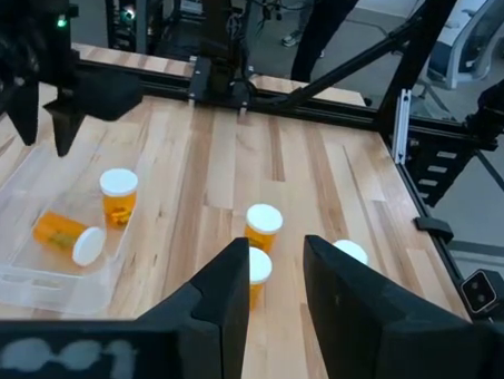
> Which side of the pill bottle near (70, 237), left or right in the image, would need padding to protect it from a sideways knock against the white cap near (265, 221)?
right
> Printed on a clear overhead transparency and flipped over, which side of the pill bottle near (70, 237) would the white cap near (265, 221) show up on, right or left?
left
